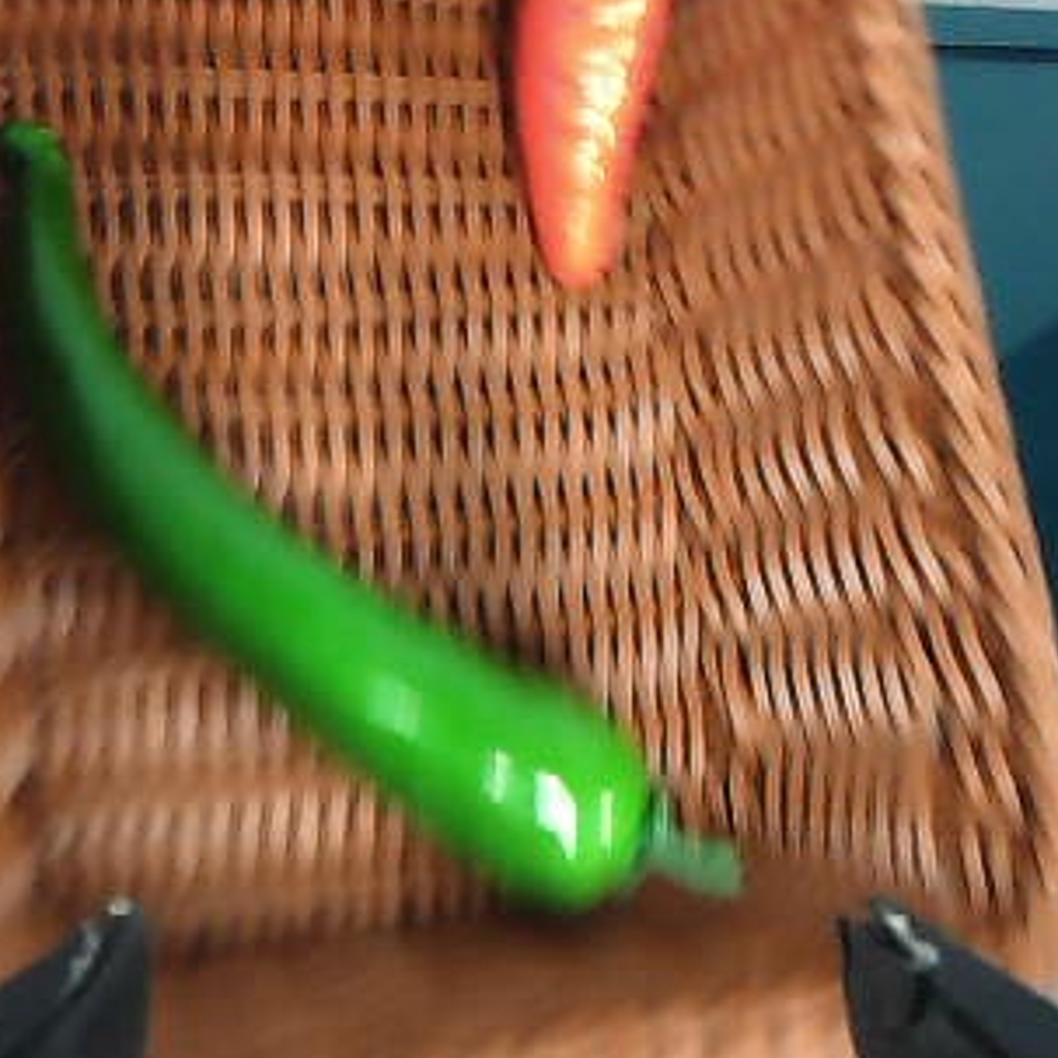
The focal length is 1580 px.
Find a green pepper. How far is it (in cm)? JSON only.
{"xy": [522, 776], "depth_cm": 25.3}
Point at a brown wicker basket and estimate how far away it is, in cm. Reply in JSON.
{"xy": [714, 487], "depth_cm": 30.9}
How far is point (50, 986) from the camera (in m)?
0.113
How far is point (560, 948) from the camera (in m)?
0.264
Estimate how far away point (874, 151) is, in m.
0.289
